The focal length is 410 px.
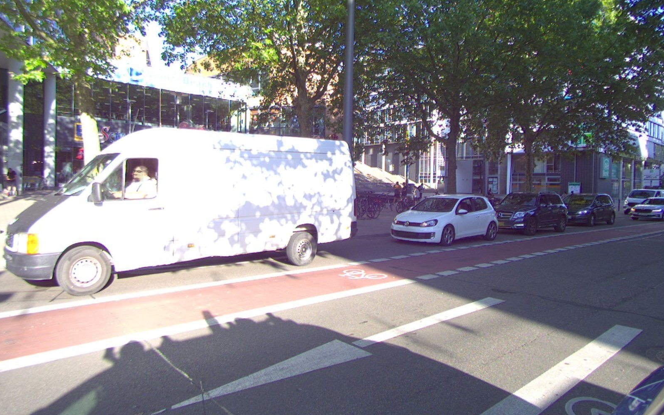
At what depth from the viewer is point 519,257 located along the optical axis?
32.5 feet

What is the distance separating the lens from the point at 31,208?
18.8 ft

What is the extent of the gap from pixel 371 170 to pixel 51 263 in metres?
72.6

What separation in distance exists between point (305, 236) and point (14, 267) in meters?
4.85

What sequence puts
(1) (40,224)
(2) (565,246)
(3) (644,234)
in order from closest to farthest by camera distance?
(1) (40,224)
(2) (565,246)
(3) (644,234)

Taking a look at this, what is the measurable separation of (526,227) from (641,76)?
19816 millimetres

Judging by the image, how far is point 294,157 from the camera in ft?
27.3

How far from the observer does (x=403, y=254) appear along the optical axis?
10088mm

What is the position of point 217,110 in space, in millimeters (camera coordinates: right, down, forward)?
(-13691, -11144, 48422)

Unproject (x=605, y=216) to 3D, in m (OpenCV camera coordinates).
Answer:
(13.93, 0.39, 22.10)

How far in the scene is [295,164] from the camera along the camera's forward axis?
8285 millimetres

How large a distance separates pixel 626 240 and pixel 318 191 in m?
10.9

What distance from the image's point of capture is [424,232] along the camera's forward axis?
1181 cm

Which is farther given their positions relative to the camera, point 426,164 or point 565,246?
point 426,164

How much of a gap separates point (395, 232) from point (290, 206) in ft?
17.2

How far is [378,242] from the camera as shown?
1195cm

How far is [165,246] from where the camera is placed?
6484 millimetres

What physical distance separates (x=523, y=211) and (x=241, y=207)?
39.6 feet

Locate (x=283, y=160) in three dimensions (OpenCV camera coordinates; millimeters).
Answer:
(-960, -891, 8090)

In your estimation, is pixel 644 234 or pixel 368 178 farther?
pixel 368 178

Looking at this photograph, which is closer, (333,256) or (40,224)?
(40,224)

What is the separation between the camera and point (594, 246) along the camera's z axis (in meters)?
12.1

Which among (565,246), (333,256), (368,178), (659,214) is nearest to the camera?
(333,256)
